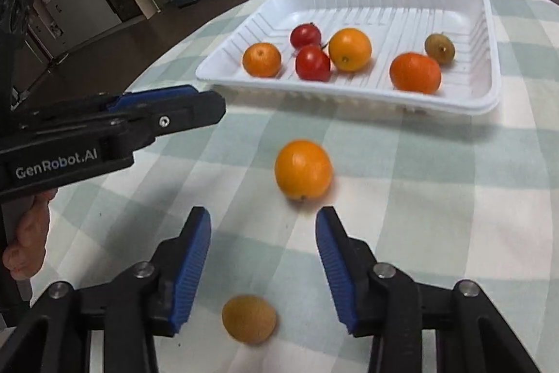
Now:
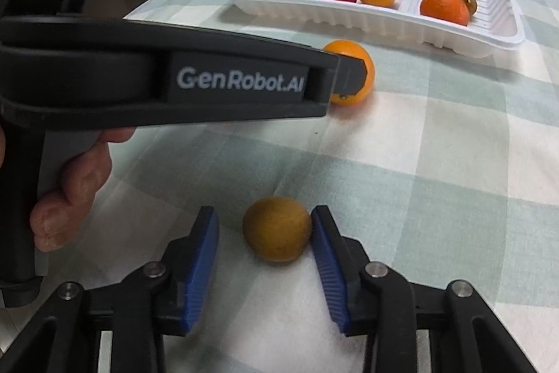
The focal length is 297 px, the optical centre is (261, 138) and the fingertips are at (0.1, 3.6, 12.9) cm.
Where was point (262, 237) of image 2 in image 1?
[238, 325]
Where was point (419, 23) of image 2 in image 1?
[385, 99]
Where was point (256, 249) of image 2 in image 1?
[233, 334]
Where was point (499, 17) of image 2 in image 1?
[478, 59]
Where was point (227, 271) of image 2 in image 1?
[215, 344]
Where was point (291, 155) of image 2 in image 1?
[265, 249]
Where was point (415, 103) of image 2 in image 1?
[378, 188]
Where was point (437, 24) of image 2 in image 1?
[403, 98]
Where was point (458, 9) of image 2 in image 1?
[426, 73]
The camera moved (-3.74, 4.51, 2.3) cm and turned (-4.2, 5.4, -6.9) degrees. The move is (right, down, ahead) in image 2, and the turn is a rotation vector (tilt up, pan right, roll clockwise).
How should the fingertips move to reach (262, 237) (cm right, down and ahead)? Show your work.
Same point in image 1: (238, 325)
Lens distortion: too large to triangulate
Depth: about 10.7 cm
Right of the camera = (x - centre x) * depth / focal length = (262 - 261) * 10.7 / 297 = 0.0 cm
Down from the camera = (y - centre y) * depth / focal length = (237 - 138) * 10.7 / 297 = 3.6 cm
From the fingertips = (right, down, depth) - fingertips = (0.0, 3.6, 10.7) - (0.1, 3.6, 12.9) = (-0.1, 0.0, -2.2) cm
Between the fingers? yes
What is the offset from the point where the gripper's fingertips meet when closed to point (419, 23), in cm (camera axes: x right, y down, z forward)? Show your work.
Same point in image 1: (385, 99)
Lens distortion: too large to triangulate
Depth: about 16.4 cm
Right of the camera: about 10.3 cm
Down from the camera: about -7.5 cm
From the fingertips = (right, down, depth) - fingertips = (10.3, -7.5, 16.4) - (0.1, 3.6, 12.9) = (10.2, -11.1, 3.5) cm
Between the fingers? no
